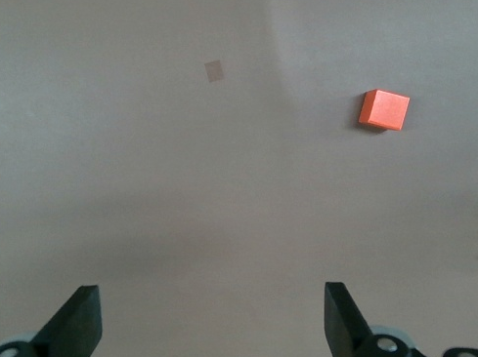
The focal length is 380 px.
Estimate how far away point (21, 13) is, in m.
0.579
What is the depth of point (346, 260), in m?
0.601
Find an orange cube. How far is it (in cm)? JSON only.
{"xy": [384, 108], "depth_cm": 54.0}
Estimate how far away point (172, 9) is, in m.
0.576
